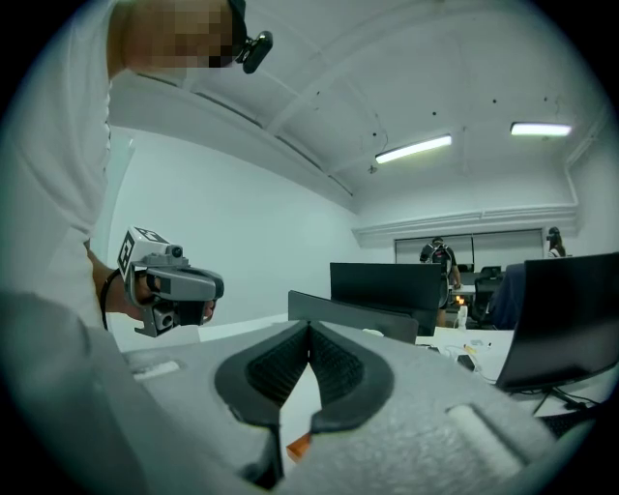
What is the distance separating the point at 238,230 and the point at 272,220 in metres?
0.507

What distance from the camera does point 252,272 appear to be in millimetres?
1701

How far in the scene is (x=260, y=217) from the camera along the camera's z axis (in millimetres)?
1843

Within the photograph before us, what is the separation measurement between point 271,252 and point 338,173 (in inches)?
106.12

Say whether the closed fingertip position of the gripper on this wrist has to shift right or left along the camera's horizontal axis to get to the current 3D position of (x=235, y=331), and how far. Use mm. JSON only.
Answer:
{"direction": "left", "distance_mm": 483}

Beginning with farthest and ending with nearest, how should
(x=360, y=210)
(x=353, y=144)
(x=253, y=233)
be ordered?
(x=360, y=210)
(x=353, y=144)
(x=253, y=233)

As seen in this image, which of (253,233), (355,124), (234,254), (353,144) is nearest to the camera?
(234,254)

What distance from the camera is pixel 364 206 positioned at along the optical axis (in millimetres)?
3685

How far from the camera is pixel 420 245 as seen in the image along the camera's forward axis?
2.933 metres

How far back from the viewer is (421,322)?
0.583m

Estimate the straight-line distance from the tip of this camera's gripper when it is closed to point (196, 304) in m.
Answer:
0.174

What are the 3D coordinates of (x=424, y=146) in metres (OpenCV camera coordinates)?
(1.627, -1.458, 1.524)

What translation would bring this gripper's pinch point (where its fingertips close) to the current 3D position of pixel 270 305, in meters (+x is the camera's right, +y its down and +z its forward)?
(-0.519, 0.708, 1.706)

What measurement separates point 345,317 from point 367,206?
3530mm

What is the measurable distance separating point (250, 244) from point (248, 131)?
1.776 metres

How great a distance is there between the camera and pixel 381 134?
6.838 ft

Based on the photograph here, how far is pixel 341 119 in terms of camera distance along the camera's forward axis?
192.9 centimetres

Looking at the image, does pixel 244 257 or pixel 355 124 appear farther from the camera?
pixel 355 124

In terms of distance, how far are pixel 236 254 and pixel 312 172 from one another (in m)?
2.316

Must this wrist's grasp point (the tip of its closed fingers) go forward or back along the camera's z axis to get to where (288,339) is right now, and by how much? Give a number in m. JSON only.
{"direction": "back", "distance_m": 0.020}

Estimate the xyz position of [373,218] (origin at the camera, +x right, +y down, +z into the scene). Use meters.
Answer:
(1.598, -0.760, 3.479)

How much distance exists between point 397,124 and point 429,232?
2266 mm

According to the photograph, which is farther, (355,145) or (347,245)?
(347,245)

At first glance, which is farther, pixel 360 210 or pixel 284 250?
pixel 360 210

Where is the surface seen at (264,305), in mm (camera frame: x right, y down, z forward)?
(-587, 730, 1759)

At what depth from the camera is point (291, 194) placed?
228.1cm

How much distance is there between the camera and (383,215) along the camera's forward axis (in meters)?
3.296
